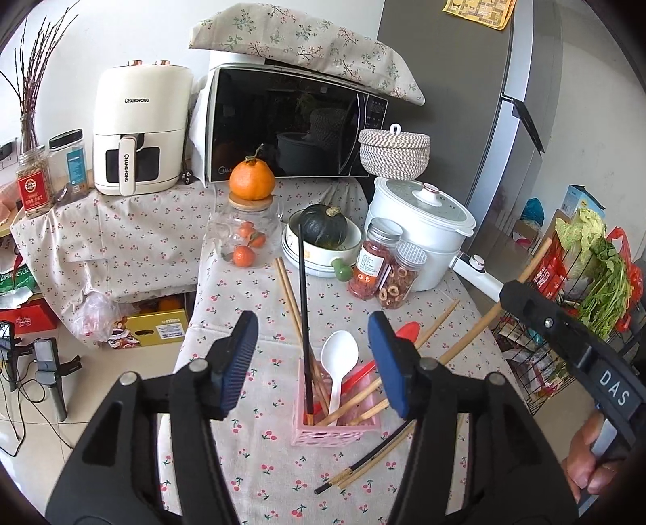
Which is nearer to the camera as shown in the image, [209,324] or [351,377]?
[351,377]

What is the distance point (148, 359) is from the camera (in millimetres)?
529

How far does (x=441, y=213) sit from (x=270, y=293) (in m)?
0.35

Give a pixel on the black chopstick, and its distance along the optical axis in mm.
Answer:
[304,315], 213 mm

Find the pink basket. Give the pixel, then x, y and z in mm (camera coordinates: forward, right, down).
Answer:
(323, 436), at (198, 12, 181)

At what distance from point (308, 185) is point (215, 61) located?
0.40 metres

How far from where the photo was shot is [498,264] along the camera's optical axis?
137.8cm

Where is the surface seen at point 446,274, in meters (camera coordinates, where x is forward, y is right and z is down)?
(0.567, 0.343, 0.052)

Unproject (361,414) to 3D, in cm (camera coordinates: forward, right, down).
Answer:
(19.5, 4.7, 15.2)

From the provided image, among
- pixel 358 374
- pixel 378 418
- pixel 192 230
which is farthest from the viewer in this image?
pixel 192 230

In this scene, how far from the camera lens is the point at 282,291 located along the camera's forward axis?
427 millimetres

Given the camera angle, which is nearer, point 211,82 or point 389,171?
point 211,82

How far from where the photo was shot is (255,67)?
14.21 inches

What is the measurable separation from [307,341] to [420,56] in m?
0.88

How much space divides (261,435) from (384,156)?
0.52 metres

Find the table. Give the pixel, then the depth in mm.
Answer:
(451, 328), 423 mm

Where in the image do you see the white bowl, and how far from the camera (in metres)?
[323, 250], 0.428 metres

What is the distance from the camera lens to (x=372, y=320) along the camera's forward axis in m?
0.11

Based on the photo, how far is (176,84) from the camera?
1.192 feet

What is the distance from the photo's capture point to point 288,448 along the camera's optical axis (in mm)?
222

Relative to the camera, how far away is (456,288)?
529 millimetres
